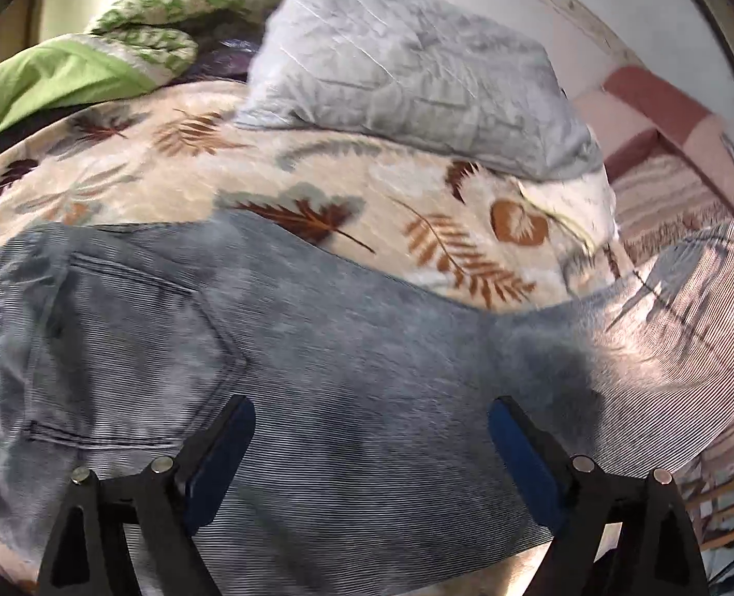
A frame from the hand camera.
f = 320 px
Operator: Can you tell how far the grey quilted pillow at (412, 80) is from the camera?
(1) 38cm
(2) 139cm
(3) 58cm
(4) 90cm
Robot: (1) 38cm
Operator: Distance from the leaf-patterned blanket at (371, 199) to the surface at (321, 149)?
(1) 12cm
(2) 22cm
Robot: (1) 12cm
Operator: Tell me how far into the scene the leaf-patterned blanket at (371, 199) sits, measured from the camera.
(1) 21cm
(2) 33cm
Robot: (2) 33cm
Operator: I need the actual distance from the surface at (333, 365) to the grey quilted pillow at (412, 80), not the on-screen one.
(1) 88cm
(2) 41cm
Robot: (2) 41cm
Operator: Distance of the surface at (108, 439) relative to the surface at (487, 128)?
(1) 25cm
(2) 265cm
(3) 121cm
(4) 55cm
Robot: (4) 55cm
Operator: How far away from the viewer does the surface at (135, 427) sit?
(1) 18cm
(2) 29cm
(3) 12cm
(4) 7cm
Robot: (3) 12cm
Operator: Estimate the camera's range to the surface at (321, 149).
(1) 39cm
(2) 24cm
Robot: (1) 39cm
